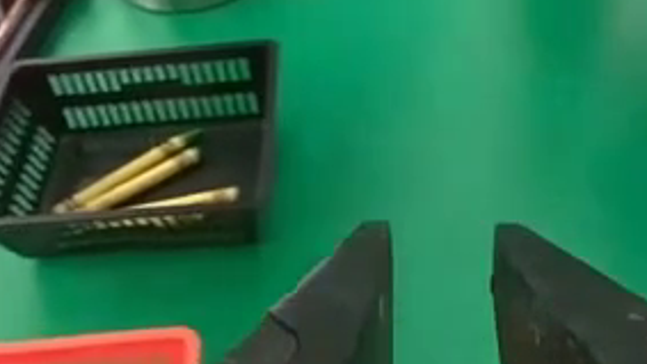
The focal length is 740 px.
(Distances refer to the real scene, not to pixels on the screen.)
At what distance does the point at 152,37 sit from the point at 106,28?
1.43 inches

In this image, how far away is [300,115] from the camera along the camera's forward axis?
445mm

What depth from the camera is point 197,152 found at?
427 millimetres

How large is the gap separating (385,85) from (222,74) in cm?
9.9

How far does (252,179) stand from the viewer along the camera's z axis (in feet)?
1.36

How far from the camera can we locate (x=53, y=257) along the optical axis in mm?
408

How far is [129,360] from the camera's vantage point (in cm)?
31.7

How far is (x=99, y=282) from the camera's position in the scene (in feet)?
1.30

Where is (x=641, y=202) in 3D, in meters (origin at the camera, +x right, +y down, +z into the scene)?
(0.166, 0.010, 0.376)

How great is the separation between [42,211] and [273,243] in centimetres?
13.3

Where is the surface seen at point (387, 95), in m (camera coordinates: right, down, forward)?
(0.039, -0.053, 0.446)

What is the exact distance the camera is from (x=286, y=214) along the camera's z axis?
40.5cm

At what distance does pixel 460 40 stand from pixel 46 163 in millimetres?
260

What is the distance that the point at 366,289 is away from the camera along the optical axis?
82 millimetres

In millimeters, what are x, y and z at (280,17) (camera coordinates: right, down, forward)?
(-29, -113, 502)

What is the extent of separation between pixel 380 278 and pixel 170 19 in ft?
1.51

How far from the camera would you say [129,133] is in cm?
45.0

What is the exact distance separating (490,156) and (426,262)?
0.07 metres
